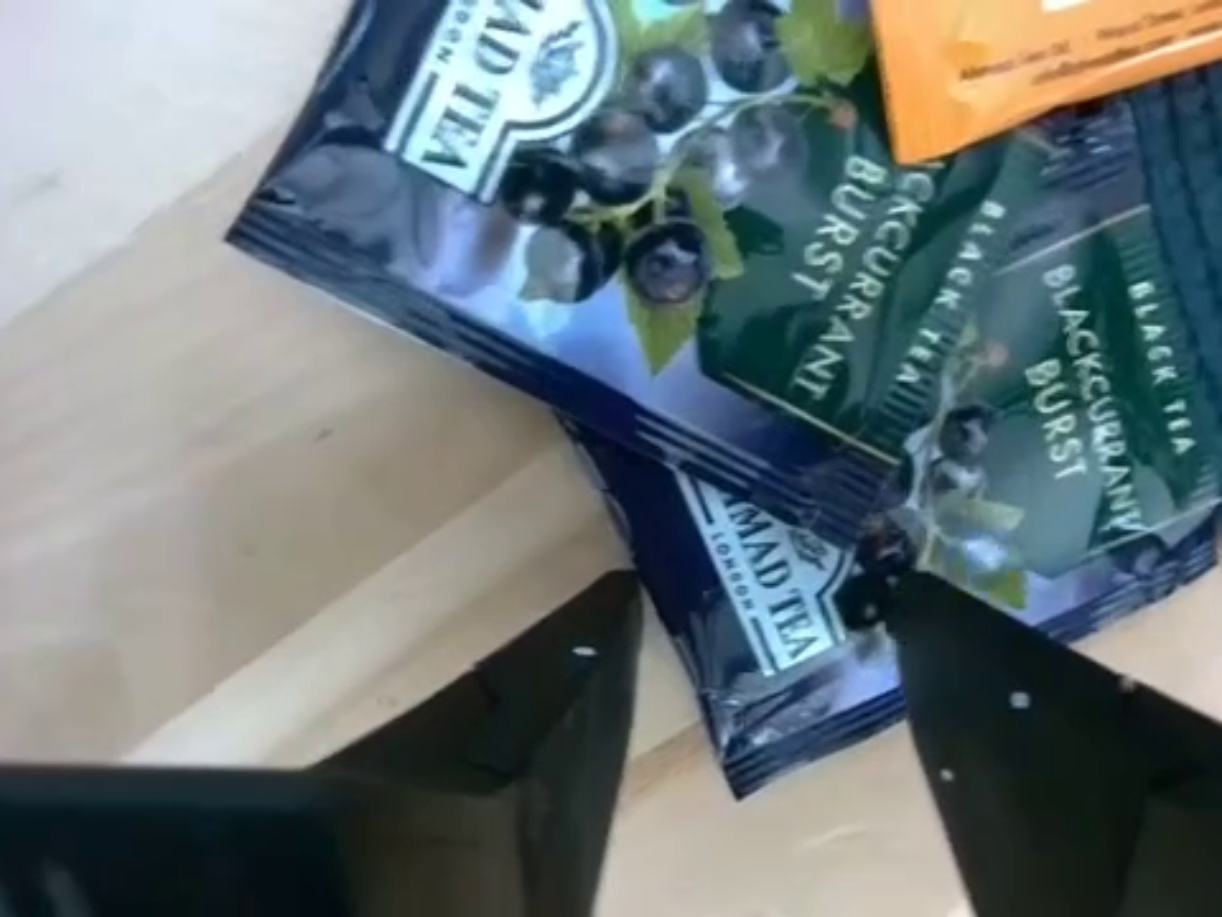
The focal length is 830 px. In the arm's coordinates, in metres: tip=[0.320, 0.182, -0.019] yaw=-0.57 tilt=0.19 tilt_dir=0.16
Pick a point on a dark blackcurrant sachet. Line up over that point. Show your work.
Dark blackcurrant sachet: at (917, 485)
Where the gripper would land: (745, 609)
Error right in the image ≈ 0.014 m
Error up in the image ≈ 0.021 m
Image right, in the arm's axes = (cos(yaw), sin(yaw)) = (cos(-0.57), sin(-0.57)) = (0.842, -0.540)
Image up, in the arm's axes = (-sin(yaw), cos(yaw)) = (0.540, 0.842)
Move = error right · image right + error up · image up = 0.014 · (0.842, -0.540) + 0.021 · (0.540, 0.842) = (0.023, 0.010) m
Target = tip + move = (0.320, 0.182) + (0.023, 0.010) = (0.343, 0.192) m
Length of the move = √(0.023² + 0.010²) = 0.025 m
Lined up before moving (within 0.02 m)? 0.025 ≥ 0.02, so no
